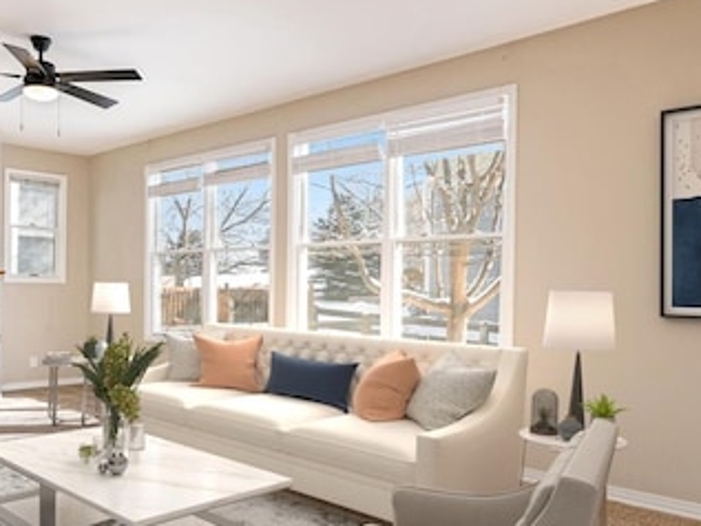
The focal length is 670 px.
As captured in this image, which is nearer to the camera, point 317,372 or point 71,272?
point 317,372

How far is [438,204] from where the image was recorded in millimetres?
4875

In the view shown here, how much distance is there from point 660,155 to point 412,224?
64.1 inches

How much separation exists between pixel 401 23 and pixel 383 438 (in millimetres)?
2474

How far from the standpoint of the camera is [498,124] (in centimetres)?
464

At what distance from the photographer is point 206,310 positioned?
649 cm

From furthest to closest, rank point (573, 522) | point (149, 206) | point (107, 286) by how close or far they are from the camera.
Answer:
point (149, 206), point (107, 286), point (573, 522)

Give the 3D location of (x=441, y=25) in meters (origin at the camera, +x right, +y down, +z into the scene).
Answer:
(0.52, -1.43, 4.28)

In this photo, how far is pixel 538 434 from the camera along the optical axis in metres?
3.29

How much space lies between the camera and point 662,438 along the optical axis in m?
3.90

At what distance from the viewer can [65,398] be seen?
262 inches

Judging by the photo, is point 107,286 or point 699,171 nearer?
point 699,171

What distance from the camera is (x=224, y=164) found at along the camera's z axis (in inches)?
251

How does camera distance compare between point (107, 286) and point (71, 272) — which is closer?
point (107, 286)

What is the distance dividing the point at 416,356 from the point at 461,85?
1.92 meters

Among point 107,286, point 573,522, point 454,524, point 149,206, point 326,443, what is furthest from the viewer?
point 149,206

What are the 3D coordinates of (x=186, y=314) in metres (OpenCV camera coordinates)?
(-1.70, 0.54, 6.75)

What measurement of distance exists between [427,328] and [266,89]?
2308 mm

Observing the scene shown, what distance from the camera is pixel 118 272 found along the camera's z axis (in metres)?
7.44

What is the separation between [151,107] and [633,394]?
4.42 meters

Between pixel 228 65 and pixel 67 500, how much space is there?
10.3 ft

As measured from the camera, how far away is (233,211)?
6.28m

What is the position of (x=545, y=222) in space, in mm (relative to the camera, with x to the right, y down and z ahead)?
(1183, -241, 4375)
